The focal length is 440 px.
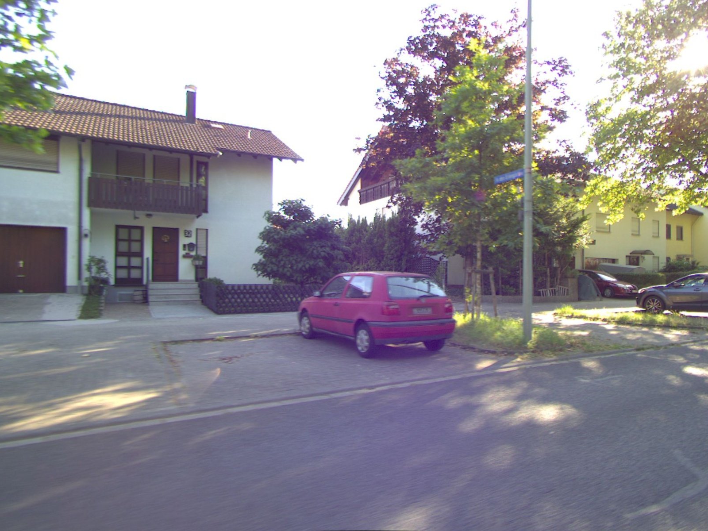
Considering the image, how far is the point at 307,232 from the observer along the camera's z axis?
1648 cm

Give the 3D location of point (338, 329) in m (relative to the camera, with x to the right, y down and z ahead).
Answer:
(-0.28, 1.15, 8.16)

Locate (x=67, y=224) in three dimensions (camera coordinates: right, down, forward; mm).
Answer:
(-9531, -1316, 14919)

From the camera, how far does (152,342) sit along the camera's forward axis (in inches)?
321

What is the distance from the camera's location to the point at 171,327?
33.1 feet

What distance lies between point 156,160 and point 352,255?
13.2 m

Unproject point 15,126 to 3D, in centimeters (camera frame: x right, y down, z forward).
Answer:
(-488, -193, 649)

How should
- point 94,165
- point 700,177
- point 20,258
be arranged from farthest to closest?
1. point 700,177
2. point 94,165
3. point 20,258

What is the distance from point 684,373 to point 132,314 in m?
12.8

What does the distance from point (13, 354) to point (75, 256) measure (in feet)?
29.4

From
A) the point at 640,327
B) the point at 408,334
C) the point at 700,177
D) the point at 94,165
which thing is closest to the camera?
the point at 408,334

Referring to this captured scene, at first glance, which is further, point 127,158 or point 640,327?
point 127,158

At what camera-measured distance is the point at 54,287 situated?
15.0 m

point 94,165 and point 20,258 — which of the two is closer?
point 20,258

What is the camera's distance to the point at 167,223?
57.5 feet

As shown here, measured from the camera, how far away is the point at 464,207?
911 centimetres

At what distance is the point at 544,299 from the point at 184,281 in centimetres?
1561

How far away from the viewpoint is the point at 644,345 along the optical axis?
28.0ft

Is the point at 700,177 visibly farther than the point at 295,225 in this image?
Yes

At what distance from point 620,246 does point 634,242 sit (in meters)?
1.89

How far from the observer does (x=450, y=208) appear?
9996 millimetres

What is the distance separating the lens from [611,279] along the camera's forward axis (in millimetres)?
24916

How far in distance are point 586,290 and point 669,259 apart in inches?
573
